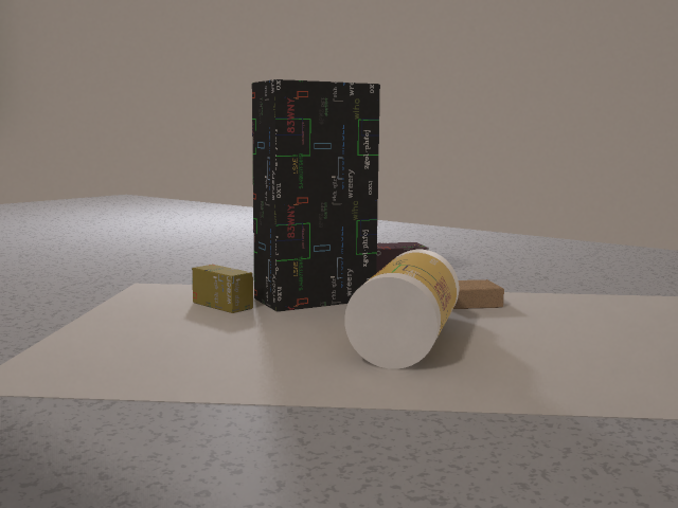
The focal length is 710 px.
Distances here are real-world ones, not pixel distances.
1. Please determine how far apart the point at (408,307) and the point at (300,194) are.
18.4 cm
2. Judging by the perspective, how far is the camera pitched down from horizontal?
10°
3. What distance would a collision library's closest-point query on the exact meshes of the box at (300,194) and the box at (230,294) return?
1.3 cm
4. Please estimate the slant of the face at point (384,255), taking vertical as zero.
1°
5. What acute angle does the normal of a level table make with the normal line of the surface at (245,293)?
90°
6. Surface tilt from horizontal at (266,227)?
90°
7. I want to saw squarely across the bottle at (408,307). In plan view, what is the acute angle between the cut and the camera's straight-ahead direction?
74°
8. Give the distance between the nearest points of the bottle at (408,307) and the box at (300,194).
4.2 cm
